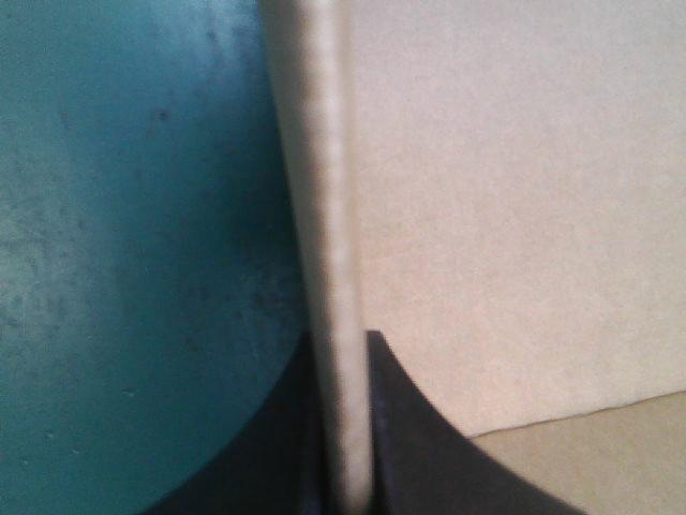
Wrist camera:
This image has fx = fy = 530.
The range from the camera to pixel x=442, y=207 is 17.7 cm.
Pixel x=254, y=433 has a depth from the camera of 7.8 cm.
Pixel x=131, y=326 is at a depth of 18.1 cm.
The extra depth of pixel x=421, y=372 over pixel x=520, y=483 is 12.7 cm.
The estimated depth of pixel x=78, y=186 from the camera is 16.8 cm.
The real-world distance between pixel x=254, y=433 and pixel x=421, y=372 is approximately 12.3 cm.
